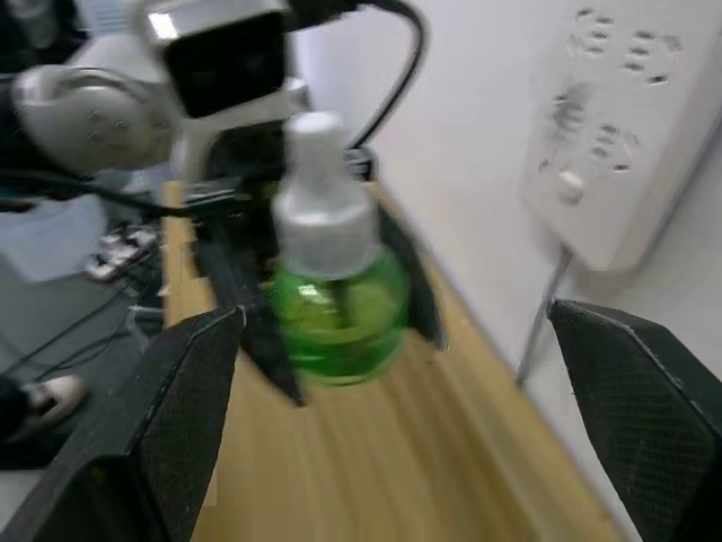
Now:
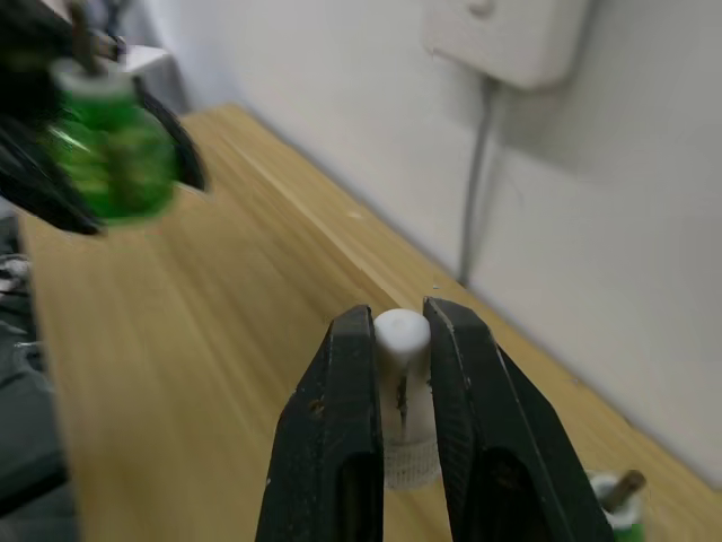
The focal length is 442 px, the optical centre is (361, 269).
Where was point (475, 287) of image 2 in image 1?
[528, 391]
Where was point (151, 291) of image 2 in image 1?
hidden
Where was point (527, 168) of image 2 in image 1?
hidden
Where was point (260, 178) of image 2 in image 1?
hidden
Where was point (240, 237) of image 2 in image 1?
hidden
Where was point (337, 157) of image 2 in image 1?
[433, 232]
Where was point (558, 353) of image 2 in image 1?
[591, 479]
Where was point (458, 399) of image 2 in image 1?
on the gripper
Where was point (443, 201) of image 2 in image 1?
[516, 309]
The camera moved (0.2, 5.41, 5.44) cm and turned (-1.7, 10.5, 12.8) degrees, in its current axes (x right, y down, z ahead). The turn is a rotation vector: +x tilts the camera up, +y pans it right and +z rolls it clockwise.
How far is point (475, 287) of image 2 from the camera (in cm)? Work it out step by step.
In image 1: (528, 391)
Lens distortion: small
Without the rotation = (528, 391) rotated by (1.7, -10.5, -12.8) degrees = (460, 342)
Parallax in y = 342 - 287 = 55 px
Pixels from centre = 342 - 269 = 73 px
Depth = (focal length * move down - pixels from centre * move ahead) / parallax = (442 * 5.41 - 73 * 5.44) / 55 = (2391.22 - 397.12) / 55 = 1994.1 / 55 = 36.3 cm
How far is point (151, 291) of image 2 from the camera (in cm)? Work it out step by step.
In image 1: hidden, so can't triangulate
Depth by eye ≈ 38.5 cm
